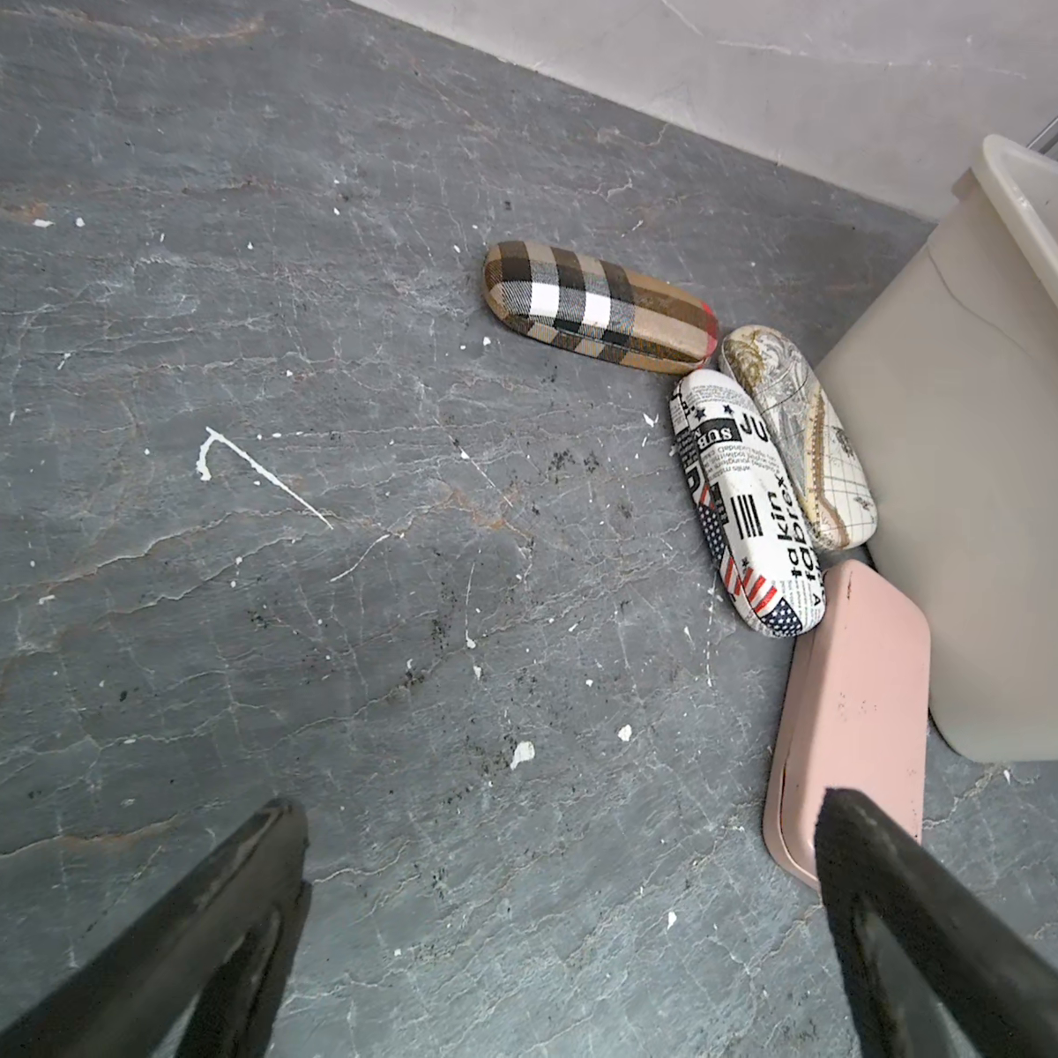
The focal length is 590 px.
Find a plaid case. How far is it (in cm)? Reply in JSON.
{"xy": [559, 295], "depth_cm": 33.9}
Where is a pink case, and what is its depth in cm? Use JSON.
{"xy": [853, 721], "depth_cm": 29.7}
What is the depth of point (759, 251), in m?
0.52
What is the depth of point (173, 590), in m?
0.23
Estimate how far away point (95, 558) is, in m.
0.23
